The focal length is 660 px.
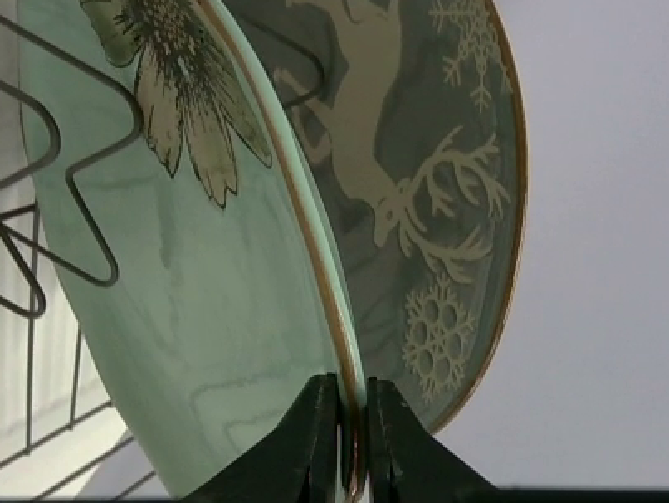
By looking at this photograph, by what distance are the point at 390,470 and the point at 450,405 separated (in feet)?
0.399

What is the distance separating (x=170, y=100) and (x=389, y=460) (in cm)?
13.2

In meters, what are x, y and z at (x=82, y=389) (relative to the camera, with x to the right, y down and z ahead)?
(-0.166, 0.091, 0.429)

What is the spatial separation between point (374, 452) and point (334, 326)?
30 mm

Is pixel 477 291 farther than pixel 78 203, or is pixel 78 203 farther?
pixel 78 203

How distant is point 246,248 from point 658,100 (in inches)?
16.50

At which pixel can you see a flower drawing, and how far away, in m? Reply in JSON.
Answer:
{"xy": [171, 65], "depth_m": 0.181}

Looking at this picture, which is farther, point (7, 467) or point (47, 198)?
point (7, 467)

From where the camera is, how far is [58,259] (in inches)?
10.06

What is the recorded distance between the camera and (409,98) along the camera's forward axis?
0.714 ft

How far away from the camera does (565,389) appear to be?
1.521 feet

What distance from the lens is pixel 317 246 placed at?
0.421 ft

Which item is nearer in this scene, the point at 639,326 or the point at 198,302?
the point at 198,302

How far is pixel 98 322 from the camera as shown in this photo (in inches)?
9.87

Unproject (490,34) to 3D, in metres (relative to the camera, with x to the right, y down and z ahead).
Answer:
(0.044, -0.060, 0.185)

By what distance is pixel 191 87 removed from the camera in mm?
178

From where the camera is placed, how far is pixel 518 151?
0.593ft

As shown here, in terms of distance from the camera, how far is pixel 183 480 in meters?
0.224
